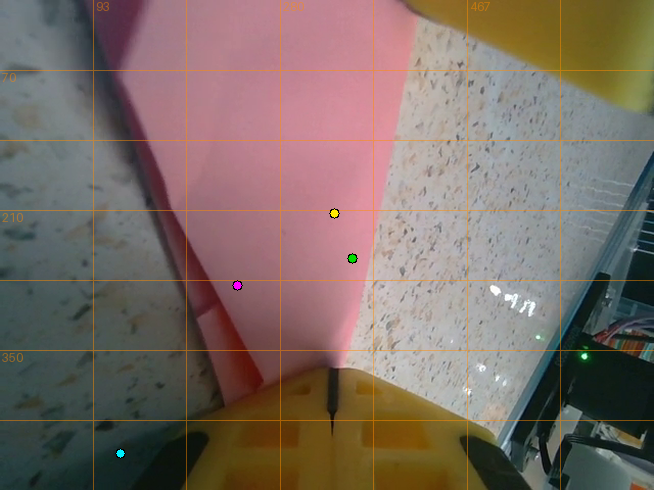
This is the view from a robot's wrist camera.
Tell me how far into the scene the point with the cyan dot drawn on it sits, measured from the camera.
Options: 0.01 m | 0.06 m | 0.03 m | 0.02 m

0.06 m

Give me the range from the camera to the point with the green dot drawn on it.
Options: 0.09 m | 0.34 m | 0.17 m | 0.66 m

0.09 m

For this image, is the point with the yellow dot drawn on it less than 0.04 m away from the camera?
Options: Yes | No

No

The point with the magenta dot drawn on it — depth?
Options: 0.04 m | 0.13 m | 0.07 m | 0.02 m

0.07 m

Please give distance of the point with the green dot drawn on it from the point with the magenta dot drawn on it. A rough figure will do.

0.03 m

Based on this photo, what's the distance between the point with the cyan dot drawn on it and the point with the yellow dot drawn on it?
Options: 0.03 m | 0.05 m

0.05 m

